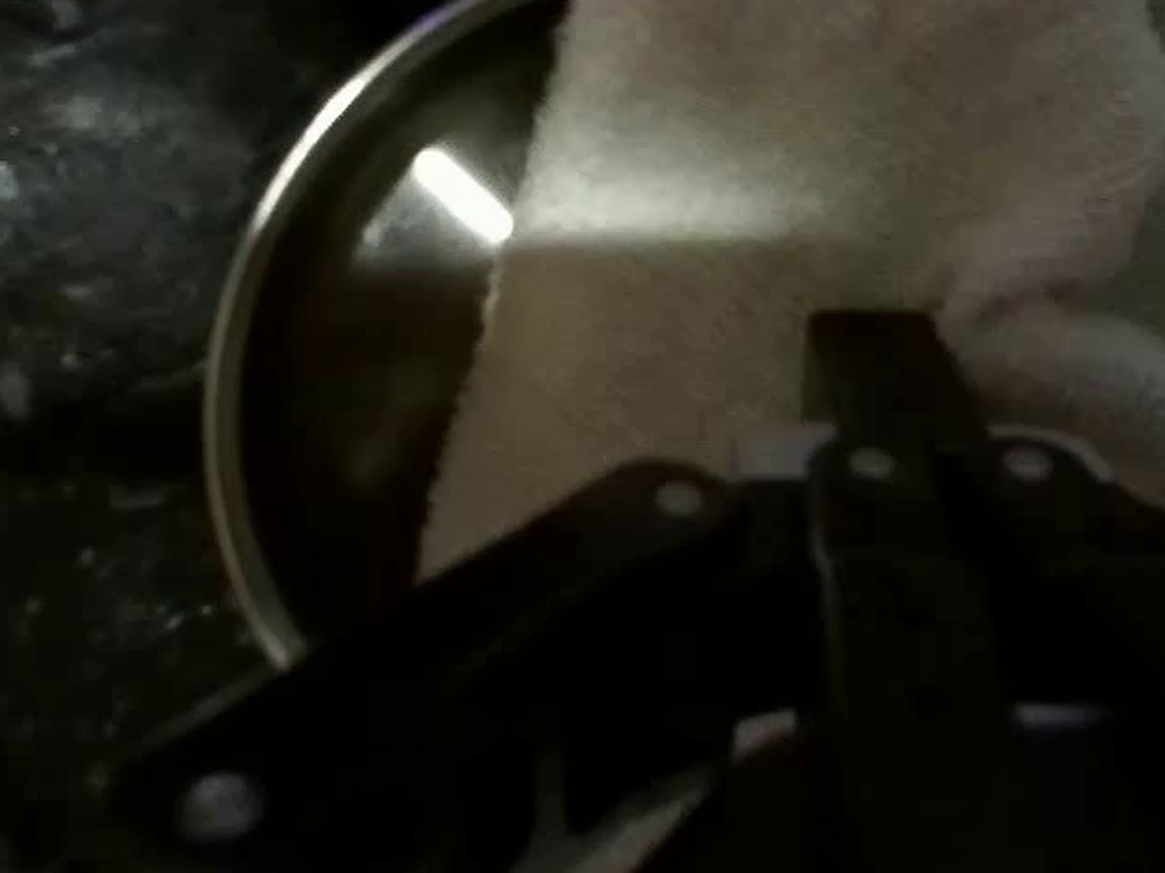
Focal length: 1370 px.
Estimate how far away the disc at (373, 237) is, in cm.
18.0
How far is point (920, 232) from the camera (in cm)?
16.0
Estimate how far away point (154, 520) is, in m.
0.188
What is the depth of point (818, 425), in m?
0.150
